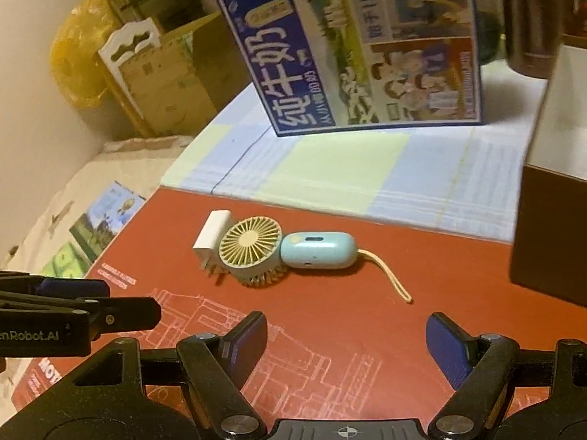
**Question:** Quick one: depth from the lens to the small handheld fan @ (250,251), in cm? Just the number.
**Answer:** 32.2

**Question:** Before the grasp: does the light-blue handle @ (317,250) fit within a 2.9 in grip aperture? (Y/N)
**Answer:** Y

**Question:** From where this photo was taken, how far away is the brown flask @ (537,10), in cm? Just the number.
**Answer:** 38.5

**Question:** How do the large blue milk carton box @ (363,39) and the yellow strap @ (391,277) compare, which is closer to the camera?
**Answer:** yellow strap

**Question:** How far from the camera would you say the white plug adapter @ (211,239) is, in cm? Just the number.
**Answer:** 33.7

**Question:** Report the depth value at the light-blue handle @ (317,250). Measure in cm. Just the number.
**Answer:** 31.2

